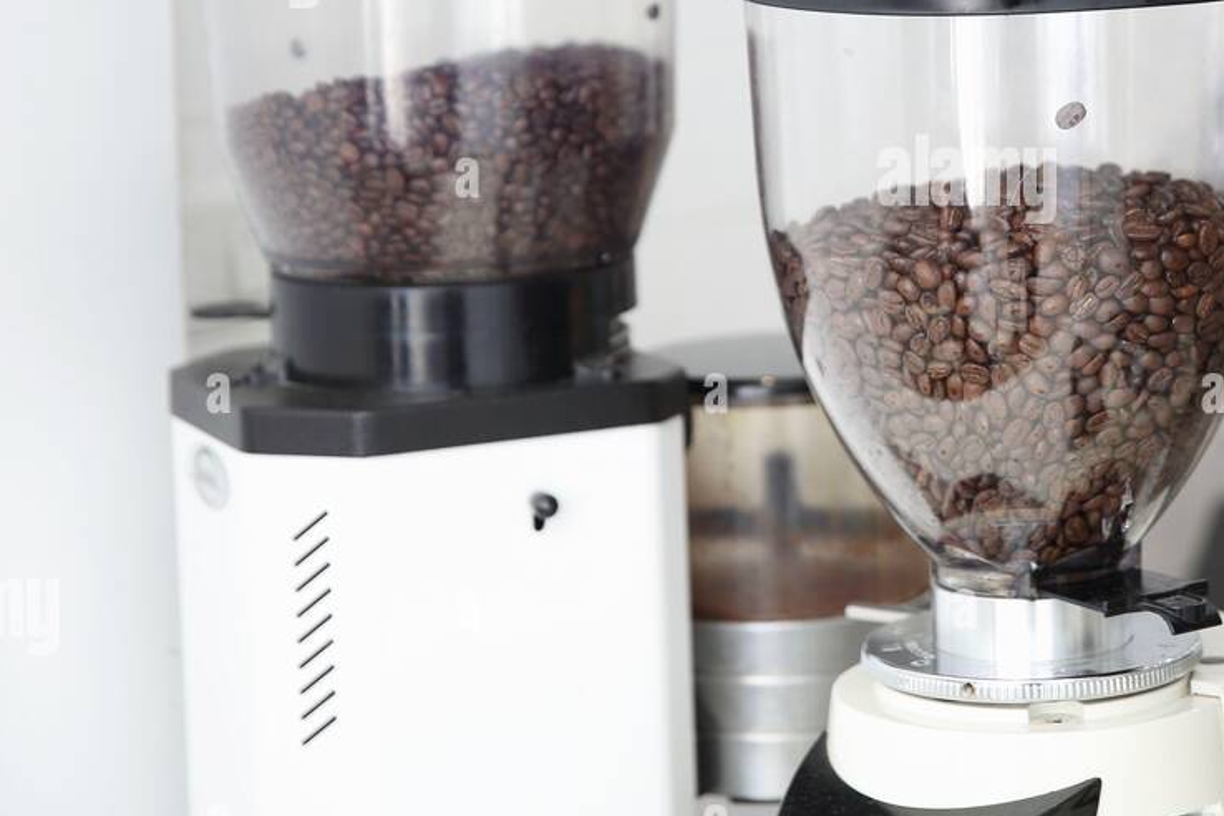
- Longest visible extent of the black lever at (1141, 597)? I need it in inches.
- ~2.7 in.
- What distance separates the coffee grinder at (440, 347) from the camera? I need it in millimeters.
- ~1375 mm.
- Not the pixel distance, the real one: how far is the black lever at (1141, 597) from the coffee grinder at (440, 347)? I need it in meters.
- ~0.303 m.
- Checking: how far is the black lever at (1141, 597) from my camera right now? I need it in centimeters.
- ~128.7 cm.
